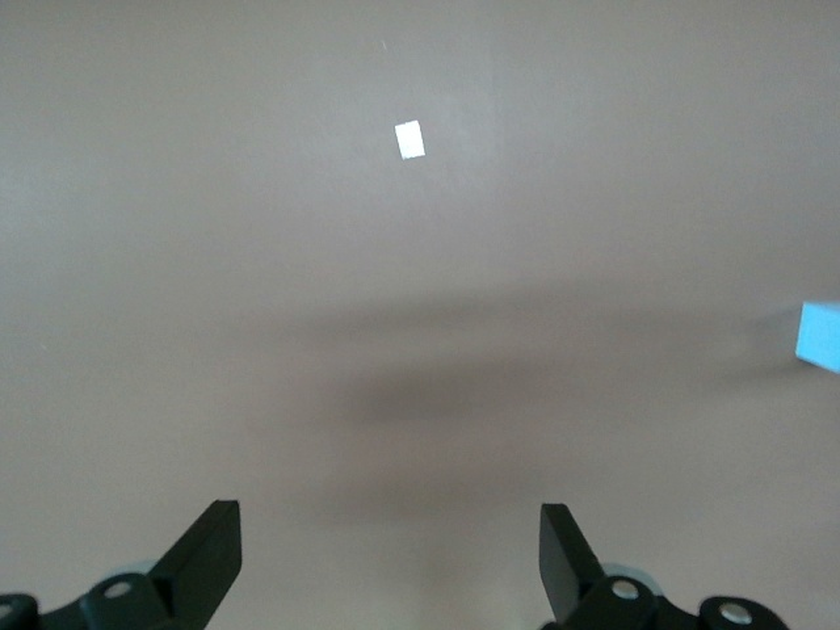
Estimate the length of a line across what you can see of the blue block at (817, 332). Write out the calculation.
Real size ~ 6.9 cm
Edges: (817, 302), (817, 366)
Size in the image = 366 - 302 = 64 px
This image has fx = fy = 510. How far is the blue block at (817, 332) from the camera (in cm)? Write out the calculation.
Distance from the camera = focal length * real size / size in the image = 510 * 6.9 / 64 = 55.0 cm
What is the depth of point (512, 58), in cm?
49.0
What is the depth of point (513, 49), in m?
0.488
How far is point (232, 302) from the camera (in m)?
0.558
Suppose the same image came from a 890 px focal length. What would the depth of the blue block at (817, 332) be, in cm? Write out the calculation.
Distance from the camera = focal length * real size / size in the image = 890 * 6.9 / 64 = 96.0 cm
